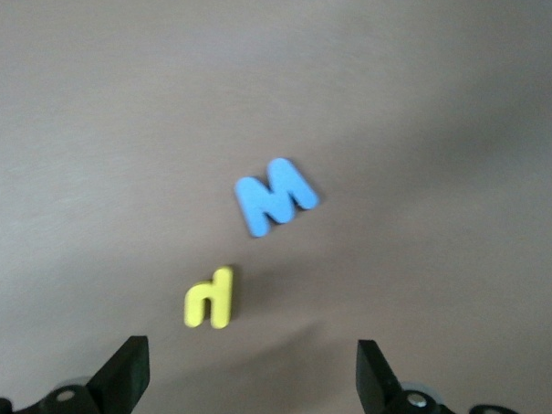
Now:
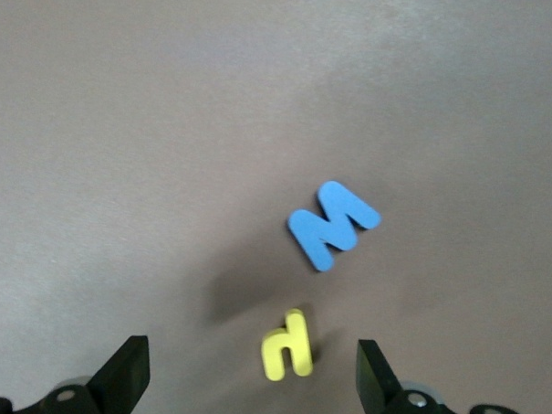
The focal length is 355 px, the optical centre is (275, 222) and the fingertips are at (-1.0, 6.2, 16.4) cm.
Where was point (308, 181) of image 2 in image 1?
[260, 155]
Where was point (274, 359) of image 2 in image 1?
[195, 307]
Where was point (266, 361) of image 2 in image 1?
[188, 307]
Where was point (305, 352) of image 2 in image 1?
[225, 305]
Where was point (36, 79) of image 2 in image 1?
out of view
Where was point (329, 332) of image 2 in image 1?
[253, 292]
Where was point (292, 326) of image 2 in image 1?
[219, 280]
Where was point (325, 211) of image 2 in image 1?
[270, 184]
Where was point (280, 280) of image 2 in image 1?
[218, 238]
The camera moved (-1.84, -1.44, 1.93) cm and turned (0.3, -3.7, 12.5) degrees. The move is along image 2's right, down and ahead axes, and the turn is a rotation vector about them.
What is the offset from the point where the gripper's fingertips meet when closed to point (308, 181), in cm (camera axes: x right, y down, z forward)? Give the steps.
Same point in image 1: (260, 155)
Lens distortion: small
Without the rotation = (260, 155) rotated by (-0.3, 3.7, -12.5) degrees = (269, 159)
Parallax in x = 269 - 308 = -39 px
Pixels from centre = 269 - 275 = -6 px
Depth = (focal length * move right - pixels from centre * move ahead) / parallax = (355 * (-1.84) - (-6) * 1.93) / (-39) = (-653.2 - (-11.58)) / (-39) = -641.62 / (-39) = 16.5 cm
Right of the camera = (x - centre x) * depth / focal length = (308 - 275) * 16.5 / 355 = 1.5 cm
Down from the camera = (y - centre y) * depth / focal length = (181 - 222) * 16.5 / 355 = -1.9 cm
Offset = (right, down, depth) - fingertips = (1.5, -1.9, 16.5) - (-1.0, 6.2, 16.4) = (2.5, -8.1, 0.1) cm
If I closed now, would that point be between the fingertips? no
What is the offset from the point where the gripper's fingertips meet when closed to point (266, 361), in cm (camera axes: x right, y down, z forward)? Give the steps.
Same point in image 1: (188, 307)
Lens distortion: small
Without the rotation = (188, 307) rotated by (-0.3, 3.7, -12.5) degrees = (232, 322)
Parallax in y = 322 - 361 = -39 px
Pixels from centre = 322 - 222 = 100 px
Depth = (focal length * move down - pixels from centre * move ahead) / parallax = (355 * (-1.44) - 100 * 1.93) / (-39) = (-511.2 - 193) / (-39) = -704.2 / (-39) = 18.1 cm
Right of the camera = (x - centre x) * depth / focal length = (266 - 275) * 18.1 / 355 = -0.5 cm
Down from the camera = (y - centre y) * depth / focal length = (361 - 222) * 18.1 / 355 = 7.1 cm
Offset = (right, down, depth) - fingertips = (-0.5, 7.1, 18.1) - (-1.0, 6.2, 16.4) = (0.5, 0.9, 1.7) cm
If I closed now, would that point be between the fingertips? no
